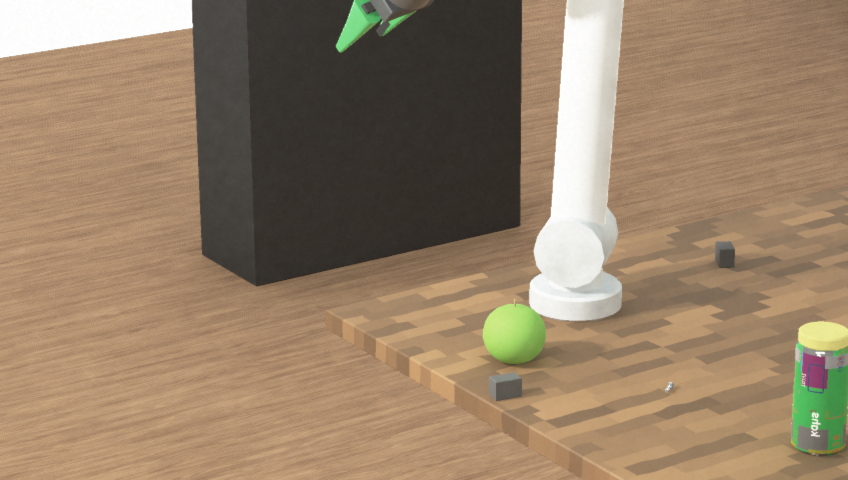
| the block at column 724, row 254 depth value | 11 feet |
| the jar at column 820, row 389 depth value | 8 feet |
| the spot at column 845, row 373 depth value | 8 feet |
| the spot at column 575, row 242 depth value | 10 feet |
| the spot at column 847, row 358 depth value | 8 feet |
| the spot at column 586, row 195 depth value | 10 feet |
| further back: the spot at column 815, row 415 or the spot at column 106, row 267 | the spot at column 106, row 267 |
